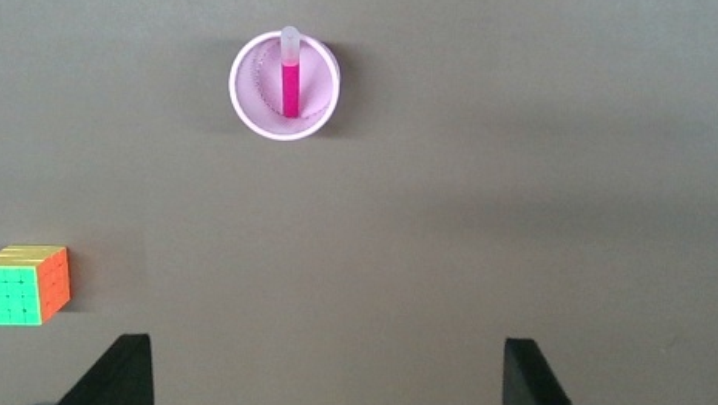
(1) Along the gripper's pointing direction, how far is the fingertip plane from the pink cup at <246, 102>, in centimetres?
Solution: approximately 36.6 cm
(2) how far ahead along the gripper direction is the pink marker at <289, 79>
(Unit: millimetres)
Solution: approximately 365 mm
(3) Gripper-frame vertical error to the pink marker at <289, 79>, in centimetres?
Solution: 8.9 cm up
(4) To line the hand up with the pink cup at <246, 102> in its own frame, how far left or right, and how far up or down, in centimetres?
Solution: 9.5 cm left, 6.9 cm up
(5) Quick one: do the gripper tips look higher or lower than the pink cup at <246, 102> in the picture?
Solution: lower
